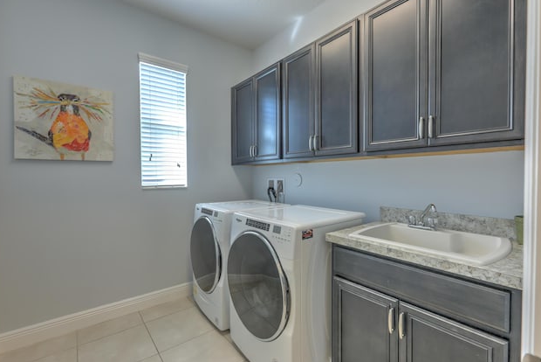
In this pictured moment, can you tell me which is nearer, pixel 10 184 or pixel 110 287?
pixel 10 184

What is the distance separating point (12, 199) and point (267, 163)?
195 centimetres

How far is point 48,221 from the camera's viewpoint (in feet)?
6.08

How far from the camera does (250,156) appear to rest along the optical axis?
2.47m

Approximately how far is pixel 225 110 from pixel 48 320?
2.36 m

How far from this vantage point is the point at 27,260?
1791mm

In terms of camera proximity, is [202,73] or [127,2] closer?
[127,2]

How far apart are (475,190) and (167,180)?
7.81 feet

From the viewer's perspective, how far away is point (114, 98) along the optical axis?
2085 mm

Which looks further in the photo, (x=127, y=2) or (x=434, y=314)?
(x=127, y=2)

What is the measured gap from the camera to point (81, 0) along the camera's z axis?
6.34 feet

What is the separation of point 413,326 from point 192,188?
6.95ft

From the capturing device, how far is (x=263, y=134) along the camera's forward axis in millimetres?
2290

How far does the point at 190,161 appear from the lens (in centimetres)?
252

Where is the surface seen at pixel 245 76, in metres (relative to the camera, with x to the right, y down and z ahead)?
(-0.30, -1.24, 2.92)

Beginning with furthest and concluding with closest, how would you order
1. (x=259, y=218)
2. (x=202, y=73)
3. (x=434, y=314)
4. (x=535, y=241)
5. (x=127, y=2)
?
(x=202, y=73) > (x=127, y=2) > (x=259, y=218) > (x=434, y=314) > (x=535, y=241)

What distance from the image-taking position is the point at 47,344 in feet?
5.91

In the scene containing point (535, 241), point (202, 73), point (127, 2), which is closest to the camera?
point (535, 241)

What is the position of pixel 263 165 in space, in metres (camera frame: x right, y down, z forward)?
(-0.08, -0.18, 2.86)

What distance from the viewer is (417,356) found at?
106 centimetres

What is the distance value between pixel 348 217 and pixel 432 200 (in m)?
0.52

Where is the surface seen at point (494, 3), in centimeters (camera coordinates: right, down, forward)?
(93, -74, 103)

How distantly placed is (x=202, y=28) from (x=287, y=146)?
1.57 meters
